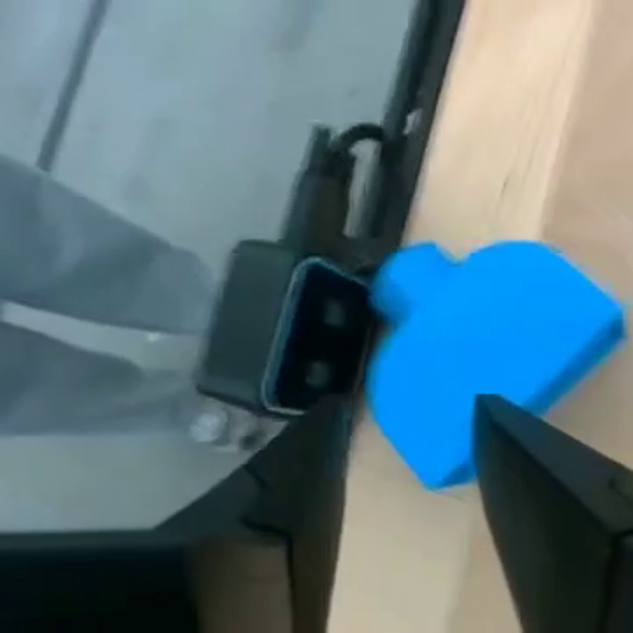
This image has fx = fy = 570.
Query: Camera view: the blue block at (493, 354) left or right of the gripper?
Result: Right
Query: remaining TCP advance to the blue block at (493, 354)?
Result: 26 millimeters
